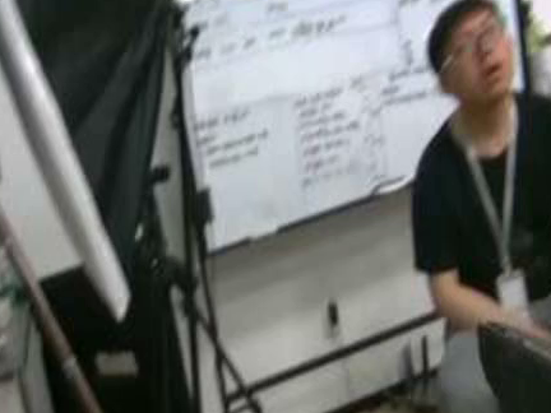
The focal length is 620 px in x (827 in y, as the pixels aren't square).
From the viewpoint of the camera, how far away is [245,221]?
252.6 centimetres

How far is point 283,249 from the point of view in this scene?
9.128 feet

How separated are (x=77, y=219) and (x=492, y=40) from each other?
122.5 cm

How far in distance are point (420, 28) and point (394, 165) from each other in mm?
433

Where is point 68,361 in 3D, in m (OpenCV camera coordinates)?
(-0.832, 0.463, 2.374)

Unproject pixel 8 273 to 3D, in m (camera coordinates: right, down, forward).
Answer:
(-1.097, 0.198, 2.413)

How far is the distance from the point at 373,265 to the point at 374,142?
18.08 inches

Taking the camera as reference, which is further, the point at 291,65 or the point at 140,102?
the point at 291,65

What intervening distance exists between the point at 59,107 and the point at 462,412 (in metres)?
1.191

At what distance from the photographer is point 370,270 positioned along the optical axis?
115.03 inches

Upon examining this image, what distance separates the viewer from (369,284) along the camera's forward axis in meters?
2.924

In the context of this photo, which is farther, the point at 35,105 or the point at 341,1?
the point at 341,1

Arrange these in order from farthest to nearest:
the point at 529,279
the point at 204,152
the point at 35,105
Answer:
the point at 204,152, the point at 529,279, the point at 35,105

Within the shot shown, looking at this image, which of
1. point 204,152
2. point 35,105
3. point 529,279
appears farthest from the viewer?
point 204,152

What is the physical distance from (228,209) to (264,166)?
0.636 ft

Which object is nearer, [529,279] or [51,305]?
[529,279]

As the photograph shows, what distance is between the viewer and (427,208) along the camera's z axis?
6.286 feet

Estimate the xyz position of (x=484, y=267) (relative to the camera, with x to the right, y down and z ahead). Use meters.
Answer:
(0.578, 0.136, 1.874)

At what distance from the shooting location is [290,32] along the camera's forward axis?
259.5 cm

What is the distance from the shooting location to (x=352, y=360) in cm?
290.5

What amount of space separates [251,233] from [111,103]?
1.457m

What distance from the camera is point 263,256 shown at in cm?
275.5

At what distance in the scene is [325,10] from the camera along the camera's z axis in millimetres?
2647
